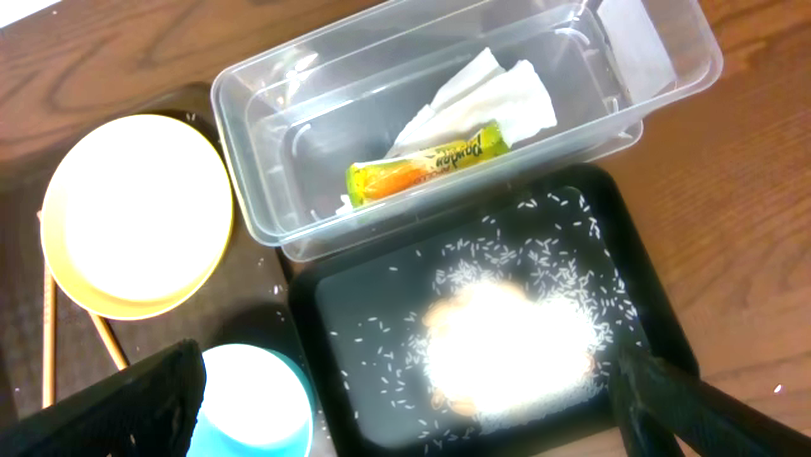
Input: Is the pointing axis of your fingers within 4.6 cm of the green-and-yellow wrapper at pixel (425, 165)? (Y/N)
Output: Y
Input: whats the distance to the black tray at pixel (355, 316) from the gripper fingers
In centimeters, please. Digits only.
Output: 26.4
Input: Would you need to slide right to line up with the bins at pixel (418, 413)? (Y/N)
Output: Y
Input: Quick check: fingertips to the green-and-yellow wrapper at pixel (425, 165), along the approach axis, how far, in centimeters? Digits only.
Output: 25.0
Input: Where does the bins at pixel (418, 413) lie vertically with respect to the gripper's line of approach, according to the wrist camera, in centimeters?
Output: down by 20.7
